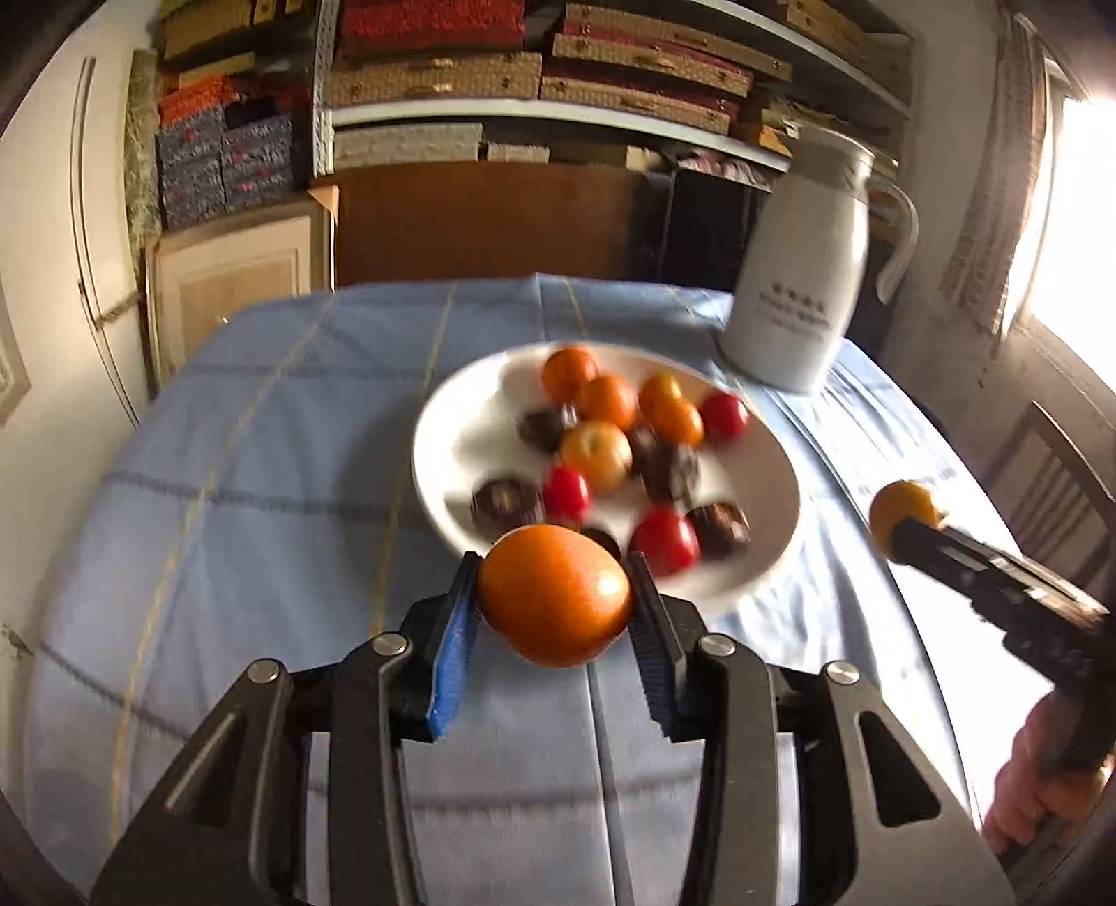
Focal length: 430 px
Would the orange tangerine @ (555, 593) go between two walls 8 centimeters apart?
Yes.
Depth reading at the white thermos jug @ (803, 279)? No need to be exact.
35 centimeters.
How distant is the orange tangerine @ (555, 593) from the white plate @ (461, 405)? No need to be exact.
23 centimeters.
